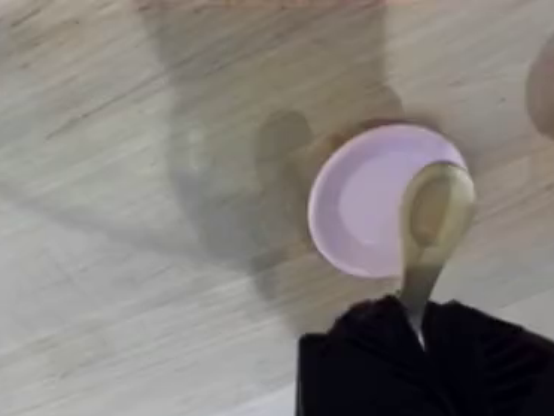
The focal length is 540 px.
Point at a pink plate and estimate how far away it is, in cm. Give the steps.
Pixel: (368, 172)
Edge pixels: (334, 264), (418, 127)
Apparent size = √((418 - 334)² + (264 - 127)²) = 161 px
Actual size ≈ 7.6 cm
Depth = focal length × actual size / apparent size = 540 × 7.6 / 161 = 25.5 cm
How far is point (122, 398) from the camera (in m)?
0.311
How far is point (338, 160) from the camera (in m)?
0.242
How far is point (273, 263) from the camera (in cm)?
27.8
